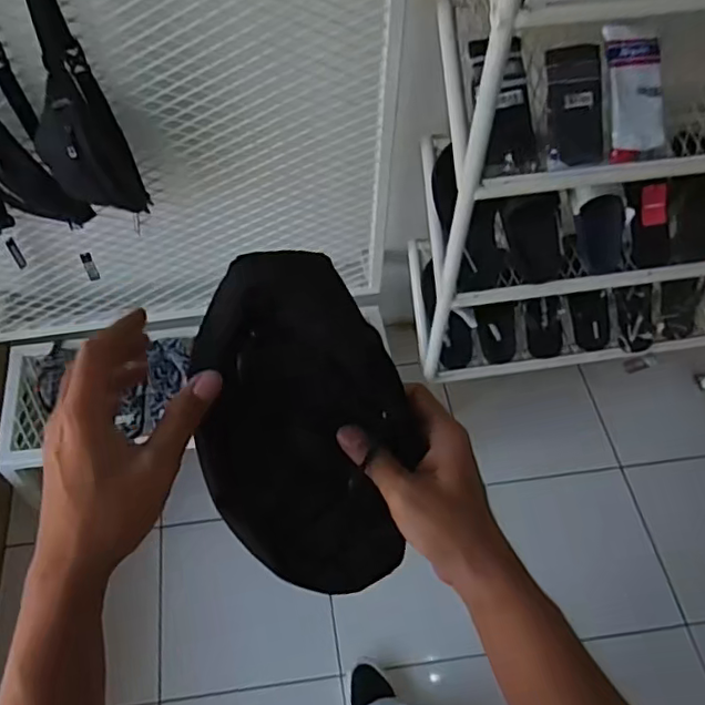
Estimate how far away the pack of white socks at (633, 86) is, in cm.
102.4
